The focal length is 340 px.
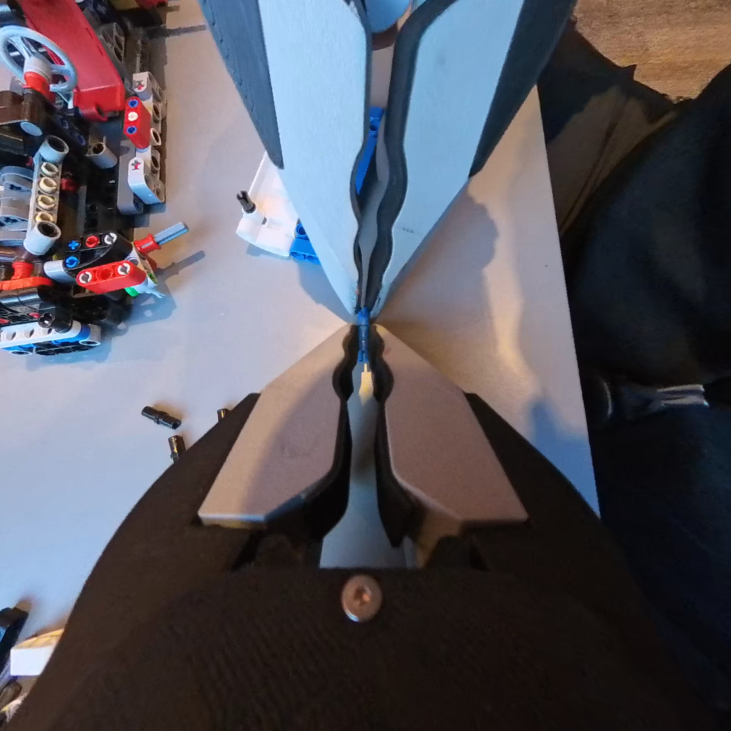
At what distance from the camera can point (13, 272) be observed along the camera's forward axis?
0.472 feet

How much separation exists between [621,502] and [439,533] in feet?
0.43

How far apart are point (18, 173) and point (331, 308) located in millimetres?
141

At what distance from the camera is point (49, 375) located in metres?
0.16

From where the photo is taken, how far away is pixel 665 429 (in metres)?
0.13

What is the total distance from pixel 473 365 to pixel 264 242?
112 millimetres

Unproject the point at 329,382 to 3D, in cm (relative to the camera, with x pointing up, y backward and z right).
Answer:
(-0.5, -9.9, -1.1)

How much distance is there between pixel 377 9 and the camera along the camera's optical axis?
0.09 meters

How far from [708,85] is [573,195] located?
84 mm

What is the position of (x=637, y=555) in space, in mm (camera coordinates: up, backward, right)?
(-84, -149, 119)

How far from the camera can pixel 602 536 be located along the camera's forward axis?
0.203 feet

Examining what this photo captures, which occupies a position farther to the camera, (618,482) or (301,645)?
(618,482)

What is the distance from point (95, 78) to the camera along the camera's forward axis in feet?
0.53

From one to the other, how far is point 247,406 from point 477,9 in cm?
11.3

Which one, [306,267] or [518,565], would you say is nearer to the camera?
[518,565]

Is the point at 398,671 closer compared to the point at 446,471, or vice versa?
the point at 398,671

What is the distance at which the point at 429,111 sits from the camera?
0.09 metres

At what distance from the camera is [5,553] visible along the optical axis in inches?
5.56

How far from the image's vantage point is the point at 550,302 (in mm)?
153

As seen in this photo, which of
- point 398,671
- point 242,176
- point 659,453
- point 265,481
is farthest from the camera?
point 242,176

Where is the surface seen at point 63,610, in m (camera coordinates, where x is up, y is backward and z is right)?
(-0.098, -0.136, -0.120)

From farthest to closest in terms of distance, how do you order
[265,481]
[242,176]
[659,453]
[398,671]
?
[242,176] > [659,453] > [265,481] > [398,671]

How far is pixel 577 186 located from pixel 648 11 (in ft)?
4.72
